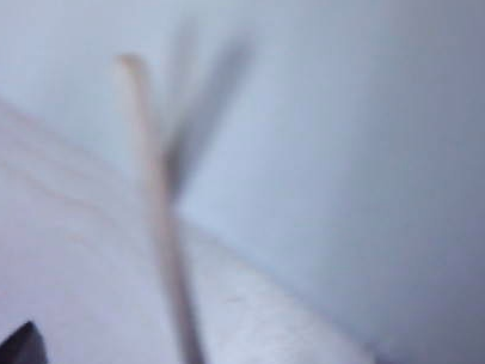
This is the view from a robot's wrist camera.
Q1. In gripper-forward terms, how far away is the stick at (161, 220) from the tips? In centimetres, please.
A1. about 6.2 cm

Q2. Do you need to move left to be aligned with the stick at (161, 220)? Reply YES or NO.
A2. YES

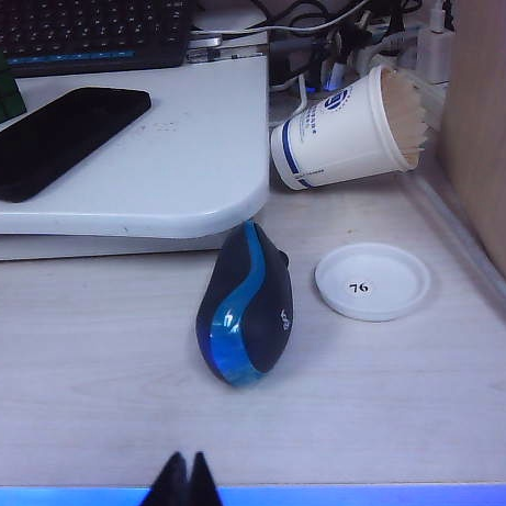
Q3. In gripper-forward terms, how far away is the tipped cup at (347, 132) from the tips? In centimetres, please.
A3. about 27.4 cm

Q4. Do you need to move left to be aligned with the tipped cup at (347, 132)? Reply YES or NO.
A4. NO

